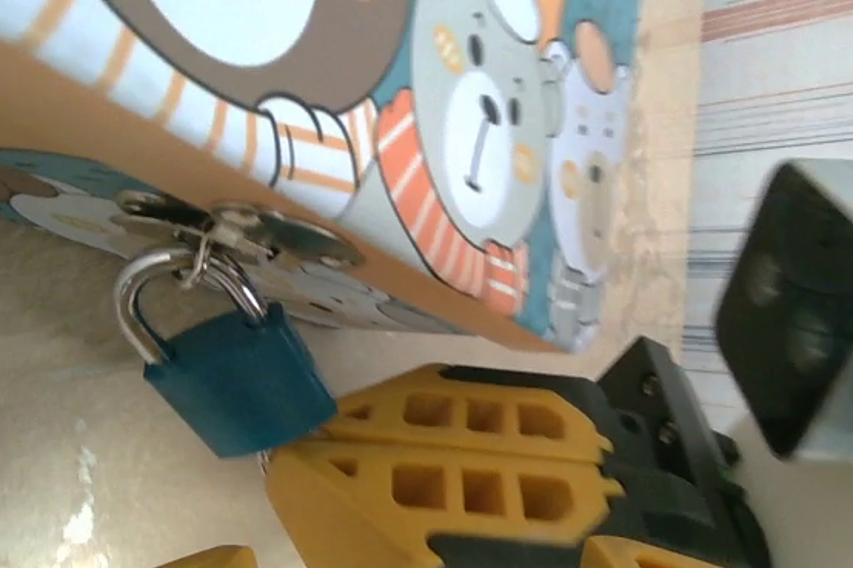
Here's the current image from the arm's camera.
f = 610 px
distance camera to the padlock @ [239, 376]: 10 cm
